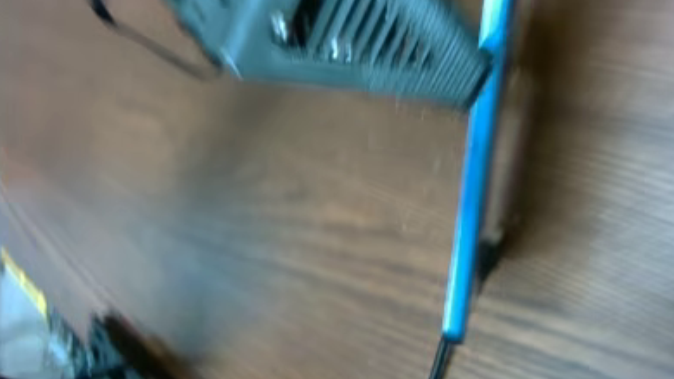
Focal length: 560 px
<question>Estimate the distance from the camera to point [381, 369]. In millimeters, please. Tell me briefly.</question>
<answer>Looks like 328 mm.</answer>
<question>I need to know: is point [557, 308] over 140 mm from the camera? Reply YES or NO.</question>
<answer>YES.</answer>
<question>How far away does point [522, 0] sit from the point where this was shot (millimeters)? Answer in a sentence.</question>
<answer>Point [522, 0] sits about 270 mm away.</answer>
<question>which one is more distant point [213, 269] or point [47, 44]
Tell me briefly.</question>
<answer>Point [47, 44].</answer>
<question>I want to know how far point [403, 296] is from the camera. In millimeters, please. Tell me briefly.</question>
<answer>About 318 mm.</answer>
<question>If I drew a straight line from point [424, 116] to point [557, 308], how long would it be (millimeters)? Tell me briefly.</question>
<answer>123 mm</answer>
<question>What's the range from the camera to point [424, 116] (millimeters)? Tell me briefly.</question>
<answer>Maybe 309 mm.</answer>
